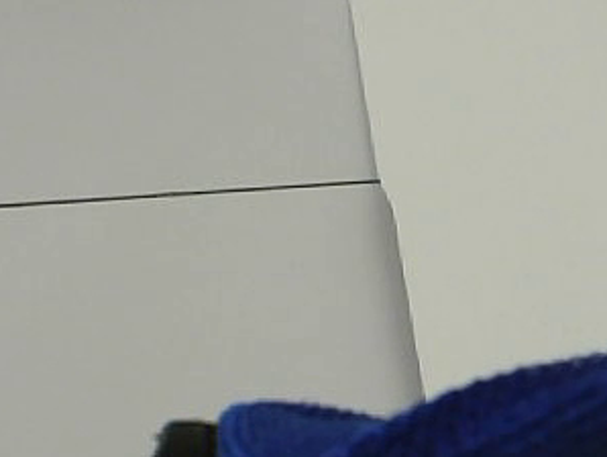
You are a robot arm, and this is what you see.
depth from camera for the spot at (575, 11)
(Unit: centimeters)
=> ~85.1 cm
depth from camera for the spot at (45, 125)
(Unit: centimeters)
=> ~108.0 cm
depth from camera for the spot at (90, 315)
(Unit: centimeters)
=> ~105.9 cm
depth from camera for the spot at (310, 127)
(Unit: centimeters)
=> ~117.6 cm
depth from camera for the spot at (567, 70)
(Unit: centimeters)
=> ~86.7 cm
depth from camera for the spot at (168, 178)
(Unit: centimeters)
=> ~111.2 cm
